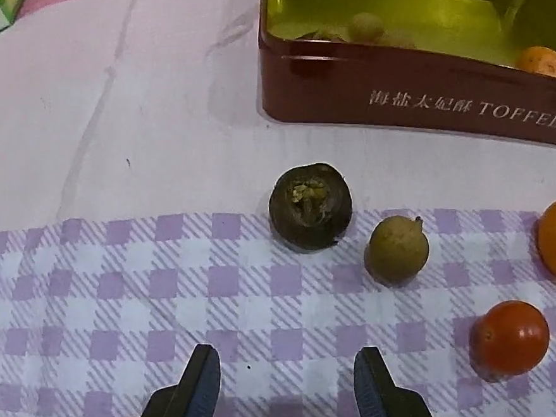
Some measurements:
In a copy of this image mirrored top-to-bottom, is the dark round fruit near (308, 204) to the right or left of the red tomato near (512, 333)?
left
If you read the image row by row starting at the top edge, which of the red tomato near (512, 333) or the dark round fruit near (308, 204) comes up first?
the dark round fruit
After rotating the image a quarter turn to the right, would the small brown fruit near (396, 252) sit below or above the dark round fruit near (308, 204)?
below
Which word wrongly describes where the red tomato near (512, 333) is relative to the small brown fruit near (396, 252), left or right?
left
